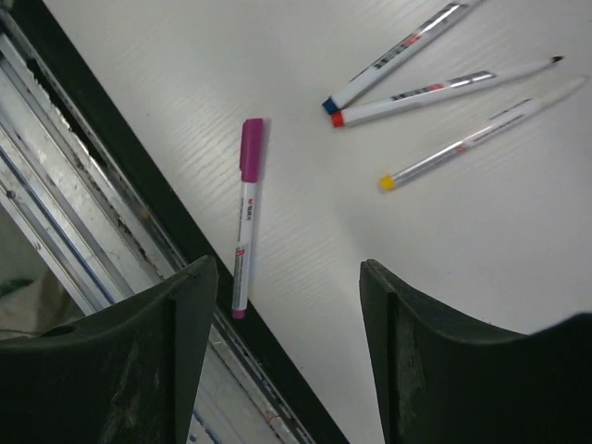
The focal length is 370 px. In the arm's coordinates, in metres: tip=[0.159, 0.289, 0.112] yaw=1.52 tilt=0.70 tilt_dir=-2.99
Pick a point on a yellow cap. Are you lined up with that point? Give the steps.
Yellow cap: pixel (387, 184)
Spot straight below the gripper: (323, 215)
Gap right in the picture ≈ 0.041 m
Gap up in the picture ≈ 0.023 m
Picture right, in the arm's axes = (cos(yaw), sin(yaw)) = (cos(1.52), sin(1.52)) = (0.051, 0.999)
Picture up, in the arm's axes = (-sin(yaw), cos(yaw)) = (-0.999, 0.051)
Move = gap right · picture right + gap up · picture up = 0.041 · (0.051, 0.999) + 0.023 · (-0.999, 0.051) = (-0.021, 0.042) m
Goal = tip + move = (0.159, 0.289) + (-0.021, 0.042) = (0.138, 0.331) m
Length of the move = √((-0.021)² + 0.042²) = 0.047 m
Lined up (within 0.02 m)? 0.047 ≥ 0.02, so no
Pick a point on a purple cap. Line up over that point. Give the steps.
Purple cap: pixel (253, 127)
Spot straight below the gripper: (323, 215)
Gap right in the picture ≈ -0.045 m
Gap up in the picture ≈ 0.058 m
Picture right, in the arm's axes = (cos(yaw), sin(yaw)) = (cos(1.52), sin(1.52)) = (0.051, 0.999)
Picture up, in the arm's axes = (-sin(yaw), cos(yaw)) = (-0.999, 0.051)
Move = gap right · picture right + gap up · picture up = -0.045 · (0.051, 0.999) + 0.058 · (-0.999, 0.051) = (-0.060, -0.042) m
Goal = tip + move = (0.159, 0.289) + (-0.060, -0.042) = (0.099, 0.247) m
Length of the move = √((-0.060)² + (-0.042)²) = 0.073 m
Lined up before moving (within 0.02 m)? 0.073 ≥ 0.02, so no
